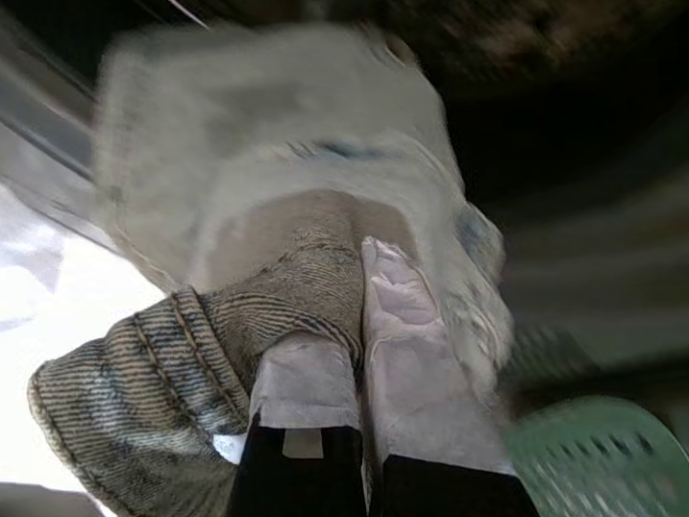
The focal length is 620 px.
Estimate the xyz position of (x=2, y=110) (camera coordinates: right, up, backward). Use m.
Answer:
(-0.265, 0.115, -0.463)

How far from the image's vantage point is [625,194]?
32.4 centimetres

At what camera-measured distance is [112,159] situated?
1.186ft

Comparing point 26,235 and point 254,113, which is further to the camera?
point 26,235

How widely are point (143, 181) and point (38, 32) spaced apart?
0.143 meters

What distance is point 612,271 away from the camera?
370 millimetres

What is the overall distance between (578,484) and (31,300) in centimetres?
67.7

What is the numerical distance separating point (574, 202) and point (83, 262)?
64.3 centimetres

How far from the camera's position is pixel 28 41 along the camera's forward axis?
0.407 meters

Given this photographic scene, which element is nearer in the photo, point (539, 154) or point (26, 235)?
point (539, 154)

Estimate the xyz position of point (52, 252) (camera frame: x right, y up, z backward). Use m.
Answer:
(-0.384, 0.009, -0.786)

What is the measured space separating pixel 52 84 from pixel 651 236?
0.406 m

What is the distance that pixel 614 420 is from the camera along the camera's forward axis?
1.777 ft

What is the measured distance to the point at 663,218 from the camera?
32.5cm

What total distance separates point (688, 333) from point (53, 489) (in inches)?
26.47

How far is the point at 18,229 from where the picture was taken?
31.05 inches

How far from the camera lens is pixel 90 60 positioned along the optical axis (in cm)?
42.6

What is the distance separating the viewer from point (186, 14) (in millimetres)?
470

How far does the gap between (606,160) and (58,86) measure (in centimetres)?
37.1

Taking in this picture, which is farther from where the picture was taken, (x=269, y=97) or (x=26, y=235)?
(x=26, y=235)

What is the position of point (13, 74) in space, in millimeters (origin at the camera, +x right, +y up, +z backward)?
(-241, 134, -438)
